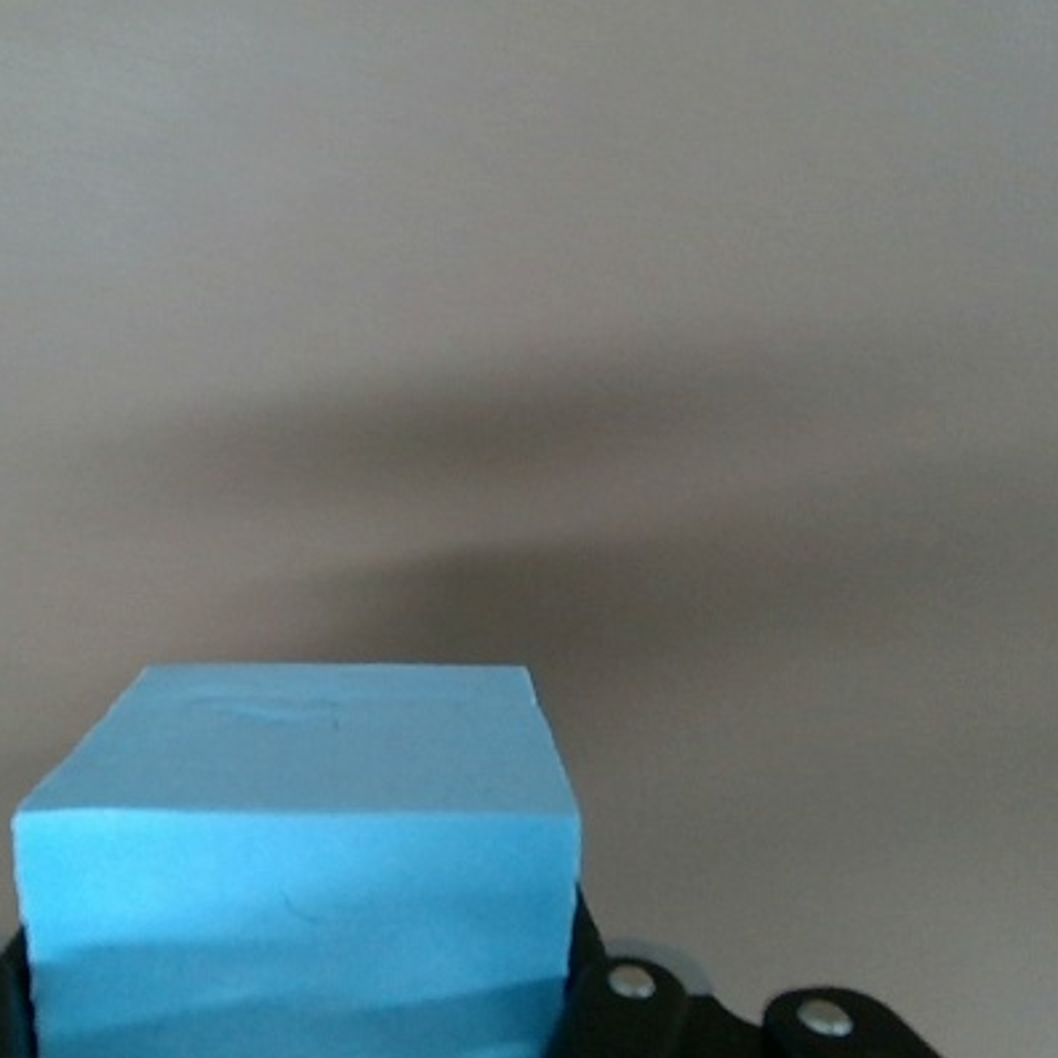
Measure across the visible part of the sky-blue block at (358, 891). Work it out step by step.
True size: about 6.0 cm
Edges: (19, 891), (574, 891)
Apparent size = 574 - 19 = 555 px
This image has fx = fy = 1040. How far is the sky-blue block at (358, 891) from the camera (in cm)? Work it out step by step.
Depth = focal length * true size / apparent size = 1040 * 6.0 / 555 = 11.2 cm
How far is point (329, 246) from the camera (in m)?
0.29
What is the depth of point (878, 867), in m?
0.34
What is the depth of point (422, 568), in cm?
32.1
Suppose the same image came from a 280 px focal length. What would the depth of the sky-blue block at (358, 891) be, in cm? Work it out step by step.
Depth = focal length * true size / apparent size = 280 * 6.0 / 555 = 3.0 cm
